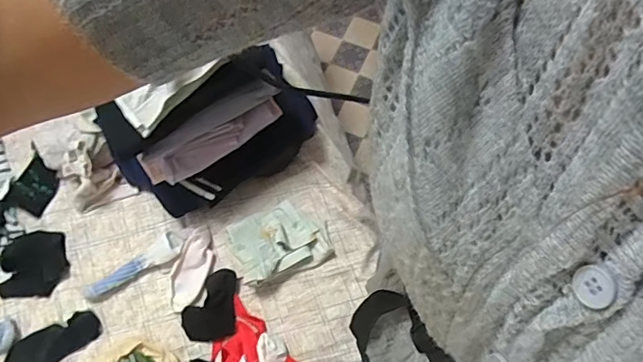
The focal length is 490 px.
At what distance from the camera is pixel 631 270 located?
0.16 meters

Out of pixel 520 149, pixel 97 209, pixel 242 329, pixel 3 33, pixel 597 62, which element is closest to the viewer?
pixel 597 62

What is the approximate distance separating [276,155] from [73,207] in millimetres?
396

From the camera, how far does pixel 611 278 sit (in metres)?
0.17

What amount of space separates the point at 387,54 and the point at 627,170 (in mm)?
98

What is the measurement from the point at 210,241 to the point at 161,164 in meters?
0.18

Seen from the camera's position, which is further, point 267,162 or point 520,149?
point 267,162

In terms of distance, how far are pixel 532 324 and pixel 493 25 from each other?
0.388ft

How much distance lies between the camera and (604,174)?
0.509 ft

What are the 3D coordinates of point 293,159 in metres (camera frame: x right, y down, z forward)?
(-0.054, -0.042, 0.949)

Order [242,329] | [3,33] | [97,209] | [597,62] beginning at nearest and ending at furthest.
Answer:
[597,62], [3,33], [242,329], [97,209]

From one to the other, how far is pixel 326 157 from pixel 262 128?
0.616 ft

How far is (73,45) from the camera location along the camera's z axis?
202 millimetres

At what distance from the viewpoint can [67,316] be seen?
34.03 inches

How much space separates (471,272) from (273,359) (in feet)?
2.08

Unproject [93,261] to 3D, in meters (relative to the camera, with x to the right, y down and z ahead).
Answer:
(-0.416, 0.146, 0.891)

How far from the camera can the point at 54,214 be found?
92.1cm

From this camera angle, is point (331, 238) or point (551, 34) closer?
point (551, 34)

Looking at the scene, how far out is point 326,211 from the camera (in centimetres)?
91.3

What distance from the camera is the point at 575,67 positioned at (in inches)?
5.96

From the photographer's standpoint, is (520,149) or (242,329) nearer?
(520,149)

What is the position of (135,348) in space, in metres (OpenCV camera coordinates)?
(-0.304, 0.275, 0.801)

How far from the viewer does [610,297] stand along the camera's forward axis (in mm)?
167
